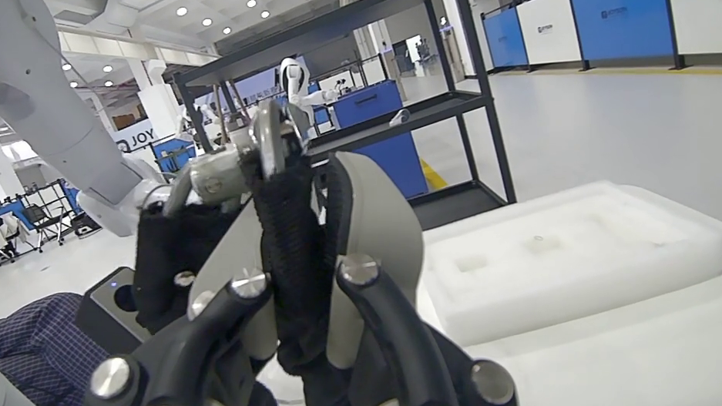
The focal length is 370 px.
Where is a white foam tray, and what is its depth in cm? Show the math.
Location: (592, 249)
Edge pixels: (427, 294), (699, 219)
Size in pixels = √((699 - 427)² + (294 - 219)²) = 282 px
Physical size ≈ 30.8 cm
Distance = focal length × physical size / size in pixels = 370 × 30.8 / 282 = 40.4 cm
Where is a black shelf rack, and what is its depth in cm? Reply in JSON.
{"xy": [452, 203], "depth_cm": 121.5}
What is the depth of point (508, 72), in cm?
535.5
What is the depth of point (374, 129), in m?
1.189
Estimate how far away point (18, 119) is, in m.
0.398
